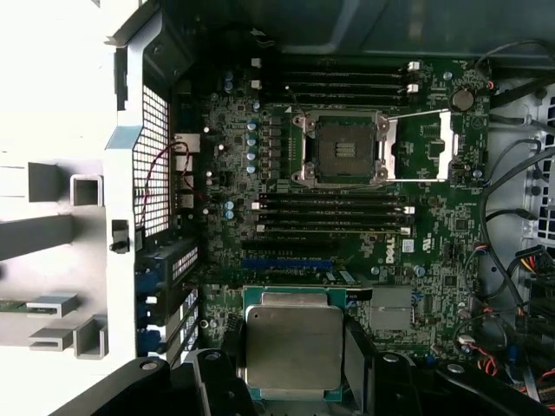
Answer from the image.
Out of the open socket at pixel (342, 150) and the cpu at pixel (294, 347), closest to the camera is the cpu.
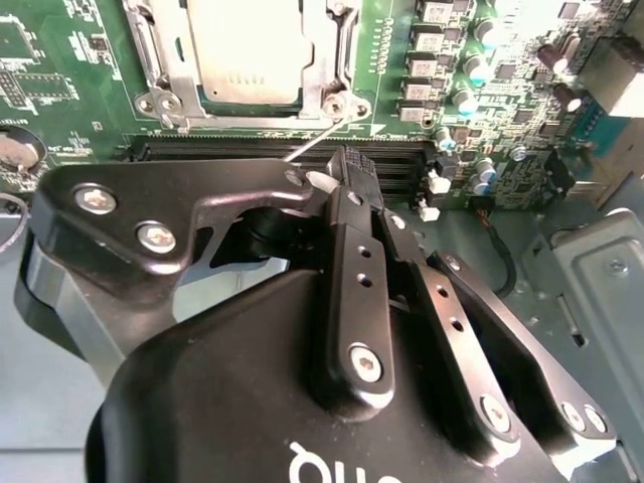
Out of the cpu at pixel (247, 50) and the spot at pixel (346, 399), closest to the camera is the spot at pixel (346, 399).
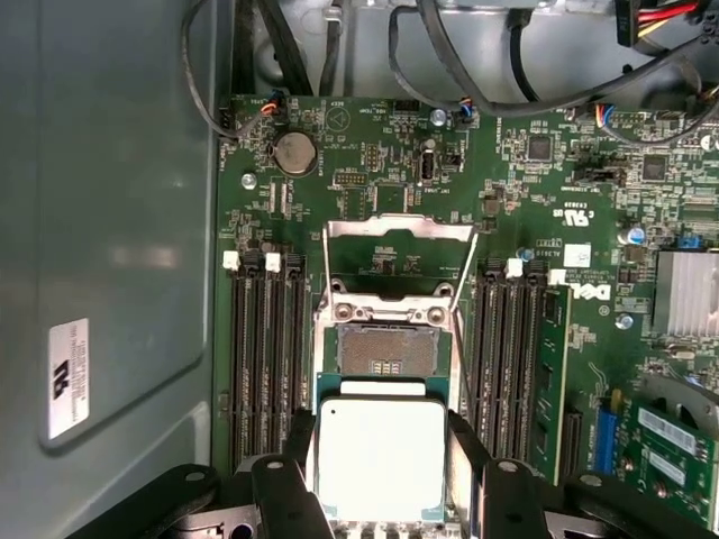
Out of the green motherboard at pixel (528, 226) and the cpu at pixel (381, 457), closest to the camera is the cpu.
